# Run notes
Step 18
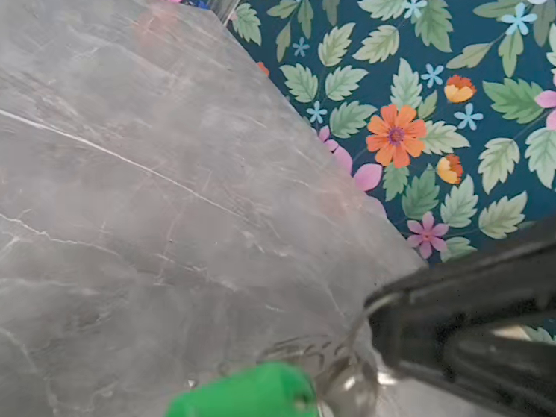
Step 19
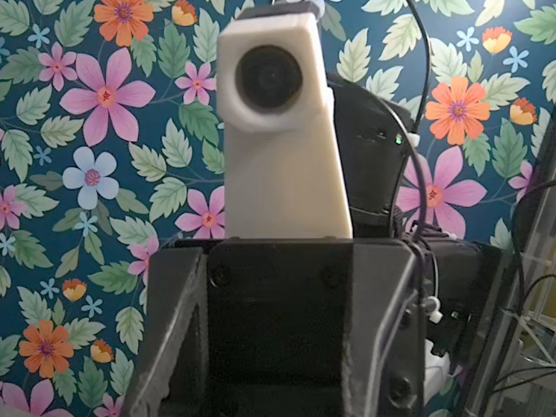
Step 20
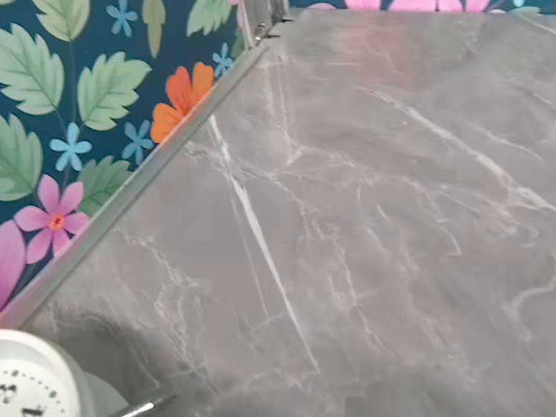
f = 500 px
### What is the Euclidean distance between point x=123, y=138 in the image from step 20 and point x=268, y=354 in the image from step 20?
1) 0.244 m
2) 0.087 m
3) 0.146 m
1) 0.244 m

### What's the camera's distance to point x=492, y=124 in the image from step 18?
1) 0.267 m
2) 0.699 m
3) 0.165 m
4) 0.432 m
2) 0.699 m

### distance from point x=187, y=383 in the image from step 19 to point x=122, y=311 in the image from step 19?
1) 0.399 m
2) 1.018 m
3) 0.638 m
3) 0.638 m

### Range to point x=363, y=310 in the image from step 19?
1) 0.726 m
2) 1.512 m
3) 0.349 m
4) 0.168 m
4) 0.168 m

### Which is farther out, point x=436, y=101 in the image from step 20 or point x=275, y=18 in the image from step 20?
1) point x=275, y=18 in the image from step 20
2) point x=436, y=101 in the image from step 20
1) point x=275, y=18 in the image from step 20

